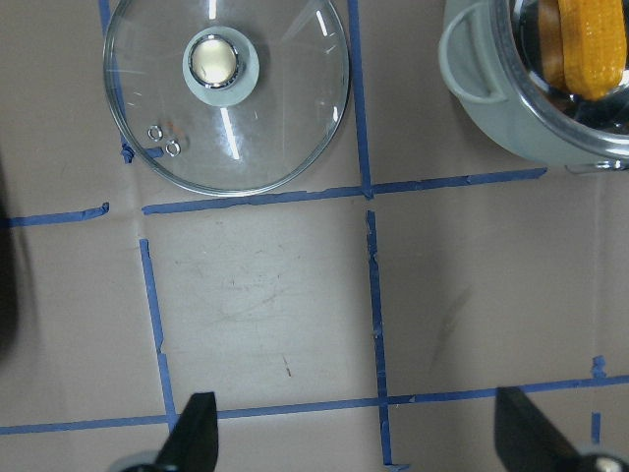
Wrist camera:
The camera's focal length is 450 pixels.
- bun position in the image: Not in view.
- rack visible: Nope.
